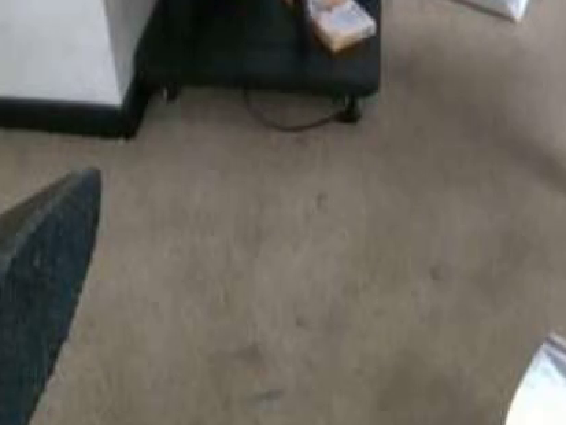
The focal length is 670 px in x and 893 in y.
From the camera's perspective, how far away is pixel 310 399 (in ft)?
2.756

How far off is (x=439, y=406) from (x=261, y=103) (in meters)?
0.540

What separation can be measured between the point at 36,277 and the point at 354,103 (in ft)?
3.586

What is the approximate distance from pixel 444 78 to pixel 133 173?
22.78 inches

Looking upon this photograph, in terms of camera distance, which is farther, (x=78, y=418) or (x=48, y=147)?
(x=48, y=147)

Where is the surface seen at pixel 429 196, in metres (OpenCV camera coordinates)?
(0.235, -0.019, 1.046)

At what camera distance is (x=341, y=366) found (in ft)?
2.852

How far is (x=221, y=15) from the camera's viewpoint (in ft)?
3.996

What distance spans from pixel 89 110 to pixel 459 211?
0.615 metres

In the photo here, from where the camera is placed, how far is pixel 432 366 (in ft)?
2.842

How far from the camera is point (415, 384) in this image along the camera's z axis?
0.850 m

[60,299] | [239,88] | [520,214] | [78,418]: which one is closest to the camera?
[60,299]

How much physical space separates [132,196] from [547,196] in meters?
0.658

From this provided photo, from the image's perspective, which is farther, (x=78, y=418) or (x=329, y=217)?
(x=329, y=217)

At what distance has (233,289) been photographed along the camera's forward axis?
94.5 centimetres

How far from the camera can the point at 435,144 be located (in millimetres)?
1122

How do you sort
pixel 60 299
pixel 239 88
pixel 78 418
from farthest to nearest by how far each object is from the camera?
pixel 239 88
pixel 78 418
pixel 60 299

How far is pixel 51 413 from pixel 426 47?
0.841 metres

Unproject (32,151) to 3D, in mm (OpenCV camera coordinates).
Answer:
(-418, -78, 1132)

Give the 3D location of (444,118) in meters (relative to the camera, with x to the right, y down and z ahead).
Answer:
(0.288, -0.125, 1.161)

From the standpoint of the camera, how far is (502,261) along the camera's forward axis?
38.12 inches

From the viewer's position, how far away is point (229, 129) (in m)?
1.146

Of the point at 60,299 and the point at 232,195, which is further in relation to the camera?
the point at 232,195
